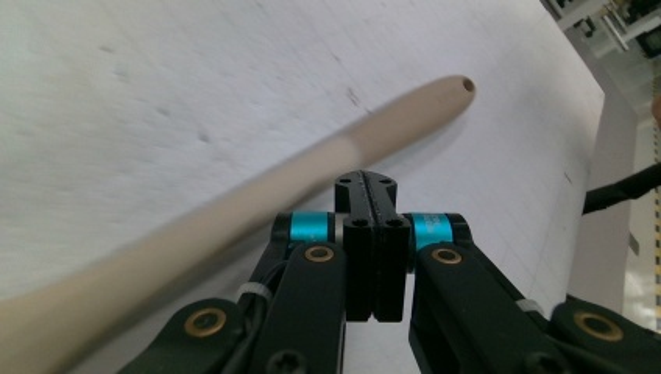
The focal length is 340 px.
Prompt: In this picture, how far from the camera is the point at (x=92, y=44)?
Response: roughly 10.2 centimetres

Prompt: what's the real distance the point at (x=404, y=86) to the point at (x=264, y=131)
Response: roughly 9.3 centimetres

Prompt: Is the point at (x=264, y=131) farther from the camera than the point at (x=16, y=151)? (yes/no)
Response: yes

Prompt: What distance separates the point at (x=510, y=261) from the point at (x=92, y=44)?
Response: roughly 20.2 centimetres

